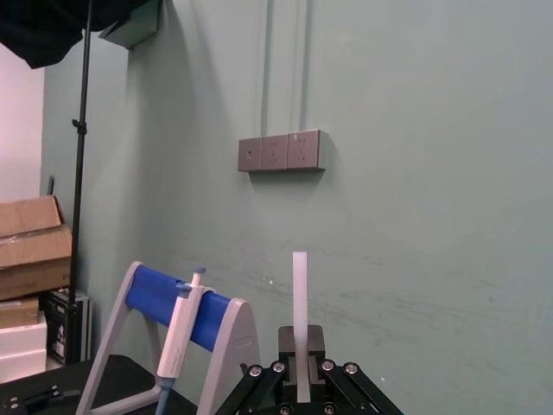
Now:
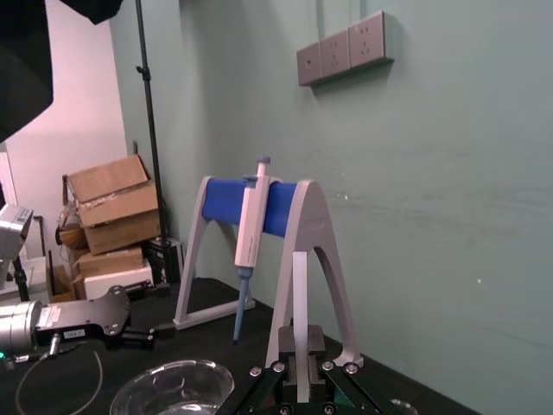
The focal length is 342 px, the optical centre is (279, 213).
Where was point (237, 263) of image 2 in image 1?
[159, 373]
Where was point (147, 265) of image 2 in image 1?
[42, 321]
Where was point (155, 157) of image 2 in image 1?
[77, 209]
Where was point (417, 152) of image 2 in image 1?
[338, 254]
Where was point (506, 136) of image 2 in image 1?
[410, 256]
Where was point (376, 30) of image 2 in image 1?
[312, 143]
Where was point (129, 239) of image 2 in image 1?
[24, 289]
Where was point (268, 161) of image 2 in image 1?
[203, 271]
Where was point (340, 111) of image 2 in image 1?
[274, 201]
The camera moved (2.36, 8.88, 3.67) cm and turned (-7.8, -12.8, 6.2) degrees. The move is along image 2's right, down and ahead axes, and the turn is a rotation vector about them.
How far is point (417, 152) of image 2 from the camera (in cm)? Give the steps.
In image 1: (338, 254)
Lens distortion: small
With the camera's turn undone = (338, 254) rotated by (7.8, 12.8, -6.2) degrees = (422, 197)
Shift in y = 197 - 152 = 45 px
Pixels from centre = 197 - 213 = -16 px
Depth = (focal length · move down - pixels from centre · move ahead) / shift = (342 · 8.88 - (-16) · 3.67) / 45 = (3036.96 - (-58.72)) / 45 = 3095.68 / 45 = 68.8 cm
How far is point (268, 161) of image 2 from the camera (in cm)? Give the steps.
In image 1: (203, 271)
Lens distortion: small
With the camera's turn undone = (203, 271) rotated by (7.8, 12.8, -6.2) degrees = (285, 227)
Shift in y = 227 - 161 = 66 px
Pixels from centre = 227 - 213 = 14 px
Depth = (focal length · move down - pixels from centre · move ahead) / shift = (342 · 8.88 - 14 · 3.67) / 66 = (3036.96 - 51.38) / 66 = 2985.58 / 66 = 45.2 cm
